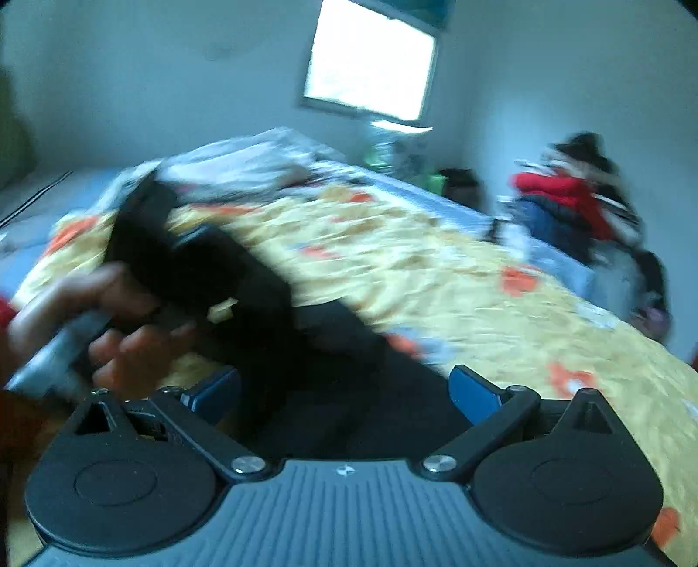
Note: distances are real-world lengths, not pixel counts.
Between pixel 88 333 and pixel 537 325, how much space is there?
515 mm

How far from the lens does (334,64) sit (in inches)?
74.52

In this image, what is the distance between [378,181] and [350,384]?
1.27 meters

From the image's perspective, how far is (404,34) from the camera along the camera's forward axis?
6.491 ft

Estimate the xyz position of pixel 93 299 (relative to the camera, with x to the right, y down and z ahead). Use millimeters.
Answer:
(-145, 3, 144)

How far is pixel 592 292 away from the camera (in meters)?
0.78

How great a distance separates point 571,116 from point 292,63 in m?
2.08

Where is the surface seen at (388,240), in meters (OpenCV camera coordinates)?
(0.078, -0.103, 0.619)

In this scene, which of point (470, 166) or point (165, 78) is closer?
point (165, 78)

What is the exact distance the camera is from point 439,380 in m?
0.27

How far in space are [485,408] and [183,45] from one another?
230.0cm

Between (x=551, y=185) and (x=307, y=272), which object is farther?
(x=551, y=185)

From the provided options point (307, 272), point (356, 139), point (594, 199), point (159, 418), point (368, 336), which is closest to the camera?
point (159, 418)

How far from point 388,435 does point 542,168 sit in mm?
2192

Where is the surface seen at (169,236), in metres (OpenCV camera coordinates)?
(-0.100, -0.032, 0.162)

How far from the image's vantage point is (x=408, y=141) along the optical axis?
6.969ft

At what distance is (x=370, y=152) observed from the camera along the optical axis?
222.7cm

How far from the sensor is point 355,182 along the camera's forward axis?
3.946 ft

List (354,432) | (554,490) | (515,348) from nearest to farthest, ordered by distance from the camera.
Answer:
1. (554,490)
2. (354,432)
3. (515,348)

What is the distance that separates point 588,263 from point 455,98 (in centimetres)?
188.9

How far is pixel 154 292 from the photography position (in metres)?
0.17

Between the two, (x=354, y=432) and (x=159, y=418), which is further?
(x=354, y=432)

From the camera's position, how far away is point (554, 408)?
0.251 feet
